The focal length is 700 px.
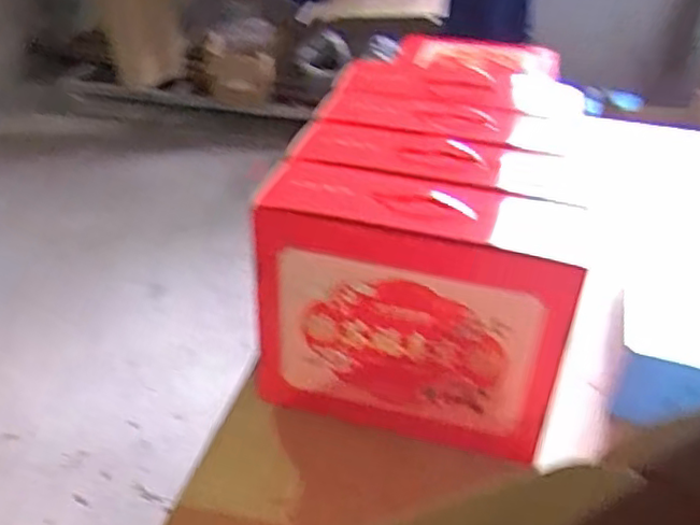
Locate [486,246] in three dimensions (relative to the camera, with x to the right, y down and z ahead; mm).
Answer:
(129, -15, 661)

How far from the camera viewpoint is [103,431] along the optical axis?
1713 millimetres

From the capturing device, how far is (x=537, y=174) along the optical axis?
0.833m

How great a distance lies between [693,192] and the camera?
1324 mm

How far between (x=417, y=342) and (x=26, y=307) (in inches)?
69.66

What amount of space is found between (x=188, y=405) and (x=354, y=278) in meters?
1.196

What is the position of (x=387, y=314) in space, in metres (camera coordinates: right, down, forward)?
(0.039, 0.054, 0.731)

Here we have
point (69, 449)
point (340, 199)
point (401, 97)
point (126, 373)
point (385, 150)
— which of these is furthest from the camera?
point (126, 373)

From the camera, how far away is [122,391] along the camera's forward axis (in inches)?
72.95

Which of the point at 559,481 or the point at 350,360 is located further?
the point at 350,360

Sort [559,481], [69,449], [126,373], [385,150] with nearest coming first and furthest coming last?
[559,481] → [385,150] → [69,449] → [126,373]

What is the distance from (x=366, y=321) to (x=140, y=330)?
1477 mm

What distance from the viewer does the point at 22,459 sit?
1.617 m

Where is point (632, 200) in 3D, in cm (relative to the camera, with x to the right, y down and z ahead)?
(56.4, -12.3, 139.6)

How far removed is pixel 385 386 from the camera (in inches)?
31.17

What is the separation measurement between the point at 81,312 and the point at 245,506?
1582 mm

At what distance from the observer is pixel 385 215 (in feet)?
2.308

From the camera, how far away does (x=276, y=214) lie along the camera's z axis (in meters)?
0.711

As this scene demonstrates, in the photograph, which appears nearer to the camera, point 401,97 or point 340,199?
point 340,199

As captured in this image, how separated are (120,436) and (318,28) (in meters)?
1.771

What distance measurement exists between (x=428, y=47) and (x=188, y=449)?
106.6 cm

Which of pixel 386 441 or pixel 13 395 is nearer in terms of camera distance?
pixel 386 441

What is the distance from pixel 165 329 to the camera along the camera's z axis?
2051 millimetres
